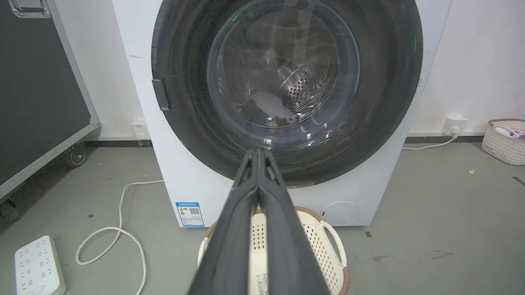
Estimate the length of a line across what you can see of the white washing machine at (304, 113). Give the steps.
Actual span ≈ 59.5 cm
Opposite edges: (144, 113), (414, 113)
Apparent span = 414 - 144 = 270 px
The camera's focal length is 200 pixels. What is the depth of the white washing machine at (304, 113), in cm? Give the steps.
Depth = focal length × actual span / apparent span = 200 × 59.5 / 270 = 44.1 cm
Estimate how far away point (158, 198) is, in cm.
78.4
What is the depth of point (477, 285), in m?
0.483
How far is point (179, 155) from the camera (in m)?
0.492
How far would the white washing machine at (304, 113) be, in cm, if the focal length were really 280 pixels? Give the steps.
Depth = focal length × actual span / apparent span = 280 × 59.5 / 270 = 61.7 cm
